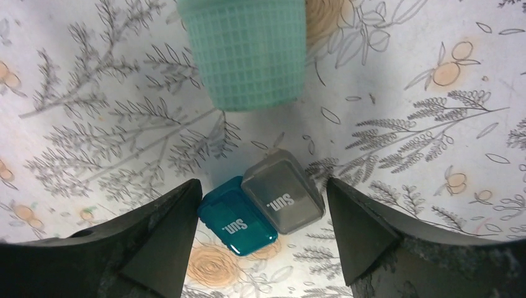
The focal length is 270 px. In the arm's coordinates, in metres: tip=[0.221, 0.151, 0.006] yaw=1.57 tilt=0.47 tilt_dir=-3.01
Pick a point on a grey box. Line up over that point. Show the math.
Grey box: at (278, 186)
Spot straight below the gripper: (264, 185)
Error right in the image ≈ 0.009 m
Error up in the image ≈ 0.011 m
Image right, in the arm's axes = (cos(yaw), sin(yaw)) = (cos(1.57), sin(1.57)) = (0.001, 1.000)
Image up, in the arm's axes = (-sin(yaw), cos(yaw)) = (-1.000, 0.001)
Move = error right × image right + error up × image up = 0.009 × (0.001, 1.000) + 0.011 × (-1.000, 0.001) = (-0.011, 0.009) m
Goal = tip + move = (0.221, 0.151) + (-0.011, 0.009) = (0.210, 0.160) m
Distance to move = √((-0.011)² + 0.009²) = 0.014 m
Lined up to begin with (within 0.02 m)? 0.014 < 0.02, so yes
